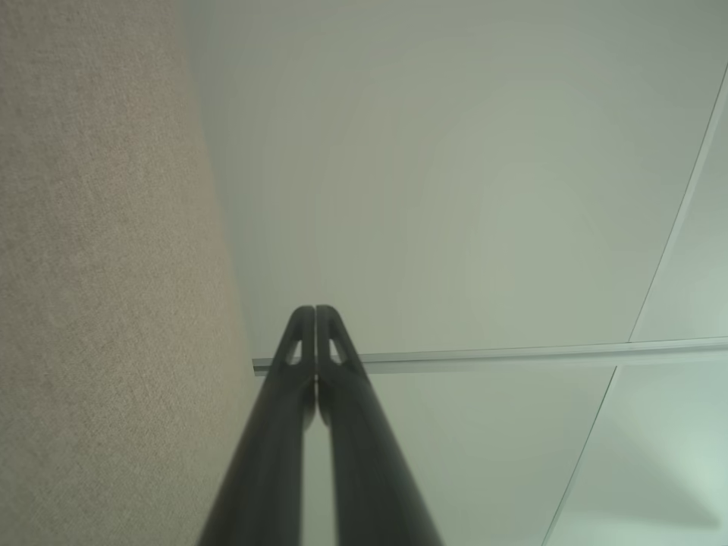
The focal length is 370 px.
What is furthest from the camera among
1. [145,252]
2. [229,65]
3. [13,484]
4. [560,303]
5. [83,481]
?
[560,303]

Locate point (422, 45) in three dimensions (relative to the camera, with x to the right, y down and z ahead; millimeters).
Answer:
(91, -362, 614)

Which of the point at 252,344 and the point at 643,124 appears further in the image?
the point at 252,344

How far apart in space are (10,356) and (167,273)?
0.14 metres

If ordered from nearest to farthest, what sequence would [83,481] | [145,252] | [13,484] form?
[13,484] → [83,481] → [145,252]

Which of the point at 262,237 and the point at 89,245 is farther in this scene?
the point at 262,237

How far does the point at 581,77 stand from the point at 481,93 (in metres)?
0.15

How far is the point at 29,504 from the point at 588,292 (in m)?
0.90

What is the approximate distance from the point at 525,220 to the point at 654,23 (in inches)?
13.16

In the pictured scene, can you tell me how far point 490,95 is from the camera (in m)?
0.64

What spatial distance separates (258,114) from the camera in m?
0.66

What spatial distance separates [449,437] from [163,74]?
0.99 m

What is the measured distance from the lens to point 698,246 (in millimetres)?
760

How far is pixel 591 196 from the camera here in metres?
0.71

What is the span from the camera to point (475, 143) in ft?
2.22

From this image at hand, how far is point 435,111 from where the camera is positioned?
2.160ft

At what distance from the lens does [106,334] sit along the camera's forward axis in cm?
19.6

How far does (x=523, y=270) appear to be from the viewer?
2.551ft

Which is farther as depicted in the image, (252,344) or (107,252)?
(252,344)

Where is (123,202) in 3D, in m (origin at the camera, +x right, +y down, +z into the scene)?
(-0.153, -0.046, 0.223)

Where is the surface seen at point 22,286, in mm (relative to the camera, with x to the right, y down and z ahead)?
(-149, 5, 144)

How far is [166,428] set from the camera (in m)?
0.26

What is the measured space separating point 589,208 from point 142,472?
2.576 ft
